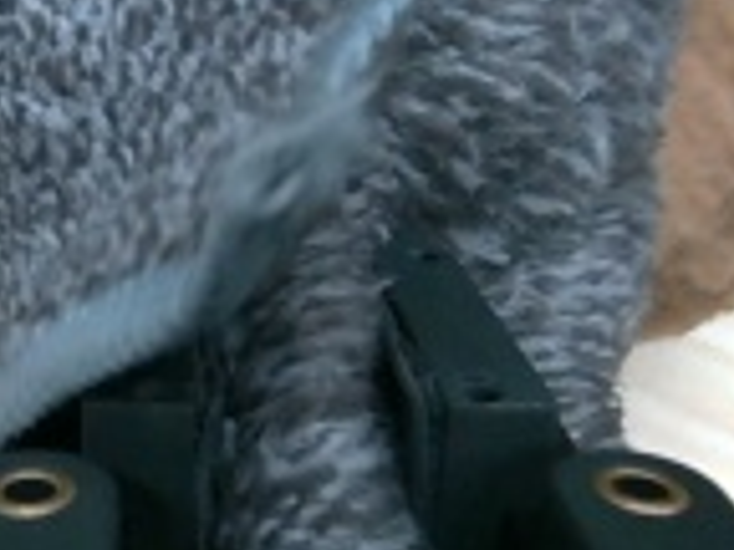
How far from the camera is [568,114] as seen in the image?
4.05 inches

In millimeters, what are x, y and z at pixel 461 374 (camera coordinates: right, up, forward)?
(6, -7, 82)

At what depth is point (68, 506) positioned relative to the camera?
2.65 inches

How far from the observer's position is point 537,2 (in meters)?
0.100

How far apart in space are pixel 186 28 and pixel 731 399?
201 millimetres

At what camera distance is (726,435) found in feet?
0.830

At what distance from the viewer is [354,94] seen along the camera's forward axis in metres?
0.083

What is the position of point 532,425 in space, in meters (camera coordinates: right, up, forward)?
(0.011, -0.010, 0.079)

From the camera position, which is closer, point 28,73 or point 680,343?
point 28,73

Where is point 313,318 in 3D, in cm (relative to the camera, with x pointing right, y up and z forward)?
(-0.5, -0.3, 8.9)

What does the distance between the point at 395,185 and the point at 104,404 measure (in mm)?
34

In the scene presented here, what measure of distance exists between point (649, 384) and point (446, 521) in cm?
18.3

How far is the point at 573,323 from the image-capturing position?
106mm

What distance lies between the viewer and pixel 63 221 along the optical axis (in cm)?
8.3

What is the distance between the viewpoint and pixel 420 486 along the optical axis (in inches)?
3.18

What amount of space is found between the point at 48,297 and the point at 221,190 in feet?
0.051

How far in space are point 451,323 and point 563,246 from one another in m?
0.023

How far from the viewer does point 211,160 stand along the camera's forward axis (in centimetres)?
8.1

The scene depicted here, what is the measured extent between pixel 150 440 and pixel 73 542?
1.3 cm

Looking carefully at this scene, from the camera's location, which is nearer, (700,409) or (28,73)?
(28,73)
